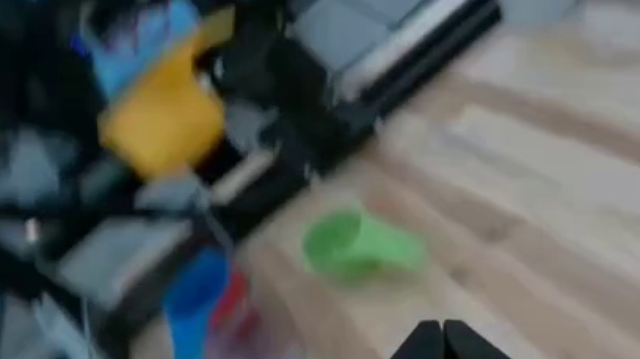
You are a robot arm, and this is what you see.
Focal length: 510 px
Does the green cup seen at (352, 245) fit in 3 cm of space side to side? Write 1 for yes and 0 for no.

0

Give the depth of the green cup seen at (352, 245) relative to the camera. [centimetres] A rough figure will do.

46 cm

